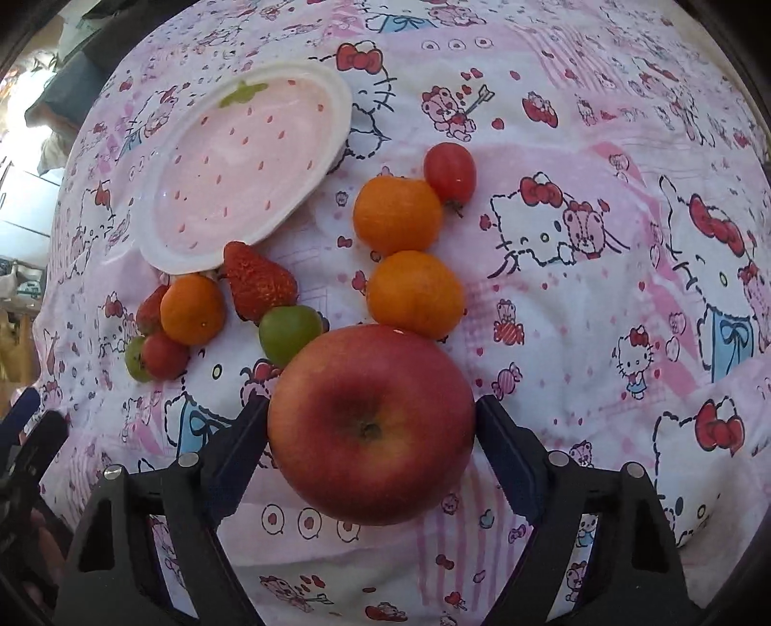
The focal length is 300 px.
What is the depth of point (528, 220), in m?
0.13
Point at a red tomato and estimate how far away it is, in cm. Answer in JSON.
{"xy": [448, 166], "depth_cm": 13.2}
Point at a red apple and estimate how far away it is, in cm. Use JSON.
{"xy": [370, 413], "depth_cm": 8.7}
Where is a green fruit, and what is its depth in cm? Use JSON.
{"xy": [287, 329], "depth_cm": 13.0}
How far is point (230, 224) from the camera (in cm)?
18.7
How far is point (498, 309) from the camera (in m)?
0.13
